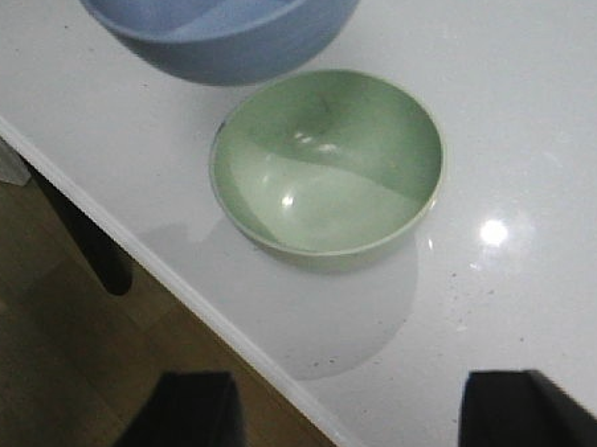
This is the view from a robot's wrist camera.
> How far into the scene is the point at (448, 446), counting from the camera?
approximately 33.1 centimeters
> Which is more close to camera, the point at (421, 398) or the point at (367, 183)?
the point at (421, 398)
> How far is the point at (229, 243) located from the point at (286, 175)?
approximately 5.6 centimeters
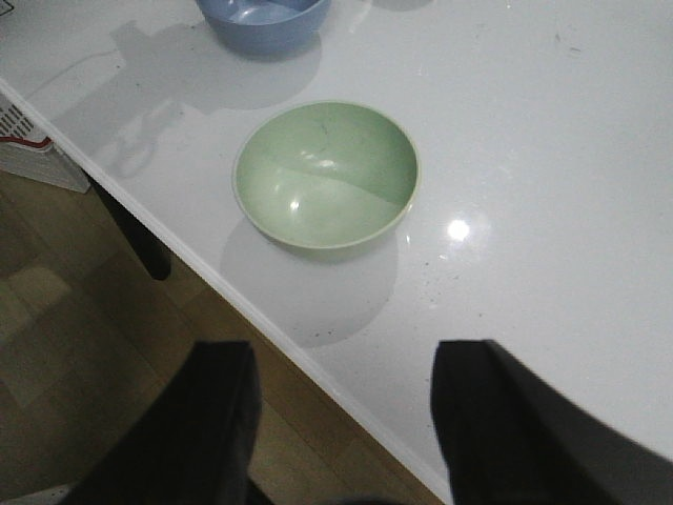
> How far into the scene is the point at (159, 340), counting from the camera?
approximately 118.4 centimeters
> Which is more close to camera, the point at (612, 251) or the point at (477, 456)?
the point at (477, 456)
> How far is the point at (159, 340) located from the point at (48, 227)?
approximately 46.3 centimeters
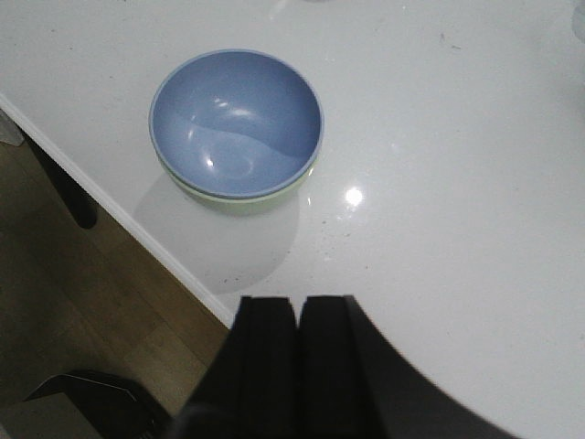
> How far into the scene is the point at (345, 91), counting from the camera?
approximately 47.3 centimeters
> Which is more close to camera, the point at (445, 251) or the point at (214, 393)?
the point at (214, 393)
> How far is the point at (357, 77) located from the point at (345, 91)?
approximately 2.7 centimeters
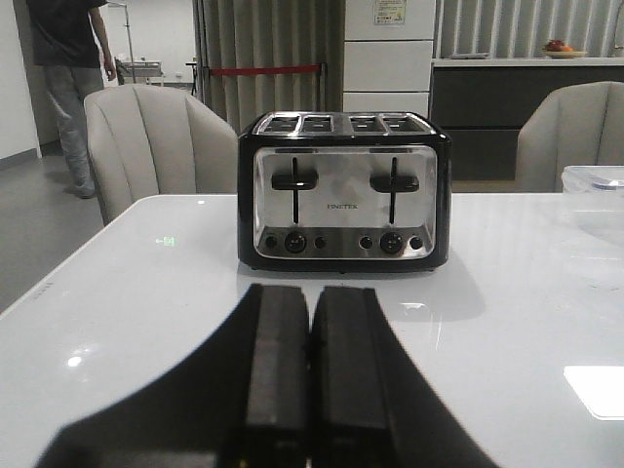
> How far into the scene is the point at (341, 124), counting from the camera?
approximately 62.8 centimeters
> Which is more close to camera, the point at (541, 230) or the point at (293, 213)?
the point at (293, 213)
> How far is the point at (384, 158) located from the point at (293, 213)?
approximately 12.4 centimeters
